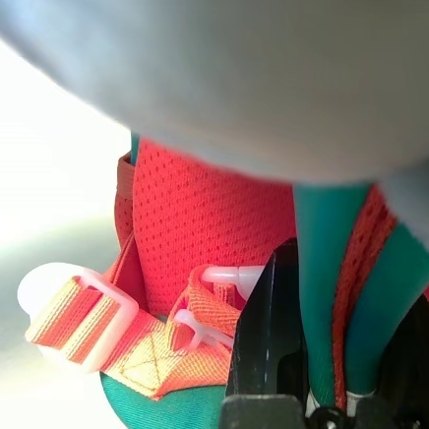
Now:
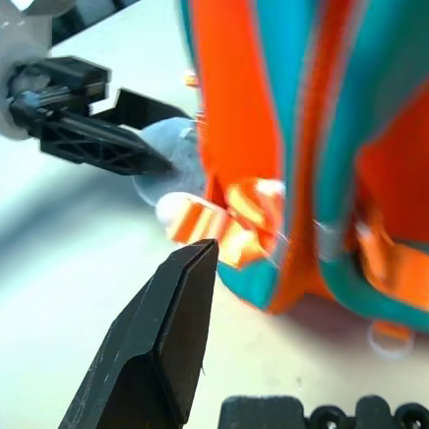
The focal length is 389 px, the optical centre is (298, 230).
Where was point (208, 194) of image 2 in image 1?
[110, 274]
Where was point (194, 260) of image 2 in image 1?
on the gripper
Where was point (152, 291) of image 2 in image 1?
on the gripper
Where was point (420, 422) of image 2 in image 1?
on the gripper
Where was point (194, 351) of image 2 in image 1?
on the gripper
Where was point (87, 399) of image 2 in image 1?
on the gripper
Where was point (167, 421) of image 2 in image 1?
on the gripper
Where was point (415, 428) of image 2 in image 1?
on the gripper
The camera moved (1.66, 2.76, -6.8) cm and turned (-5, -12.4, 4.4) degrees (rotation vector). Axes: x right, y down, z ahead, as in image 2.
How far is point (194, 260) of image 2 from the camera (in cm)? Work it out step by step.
In image 1: it moves with the camera, so can't triangulate
Depth by eye ≈ 10.4 cm
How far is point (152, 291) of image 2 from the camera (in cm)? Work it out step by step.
In image 1: it moves with the camera, so can't triangulate
Depth by eye ≈ 9.1 cm
